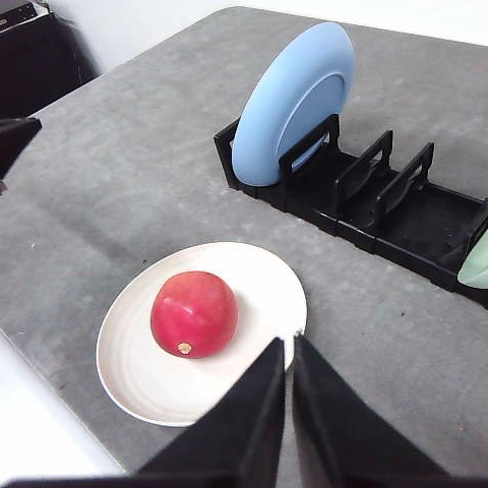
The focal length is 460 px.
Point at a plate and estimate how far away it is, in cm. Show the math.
Position in the image: (164, 388)
Edge pixels: (103, 384), (293, 272)
Apparent span = √((293 − 103)² + (384 − 272)²) = 221 px
Real span ≈ 20.3 cm
Depth = focal length × real span / apparent span = 460 × 20.3 / 221 = 42.3 cm
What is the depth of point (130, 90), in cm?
85.2
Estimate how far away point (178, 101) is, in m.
0.796
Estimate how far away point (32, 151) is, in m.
0.751
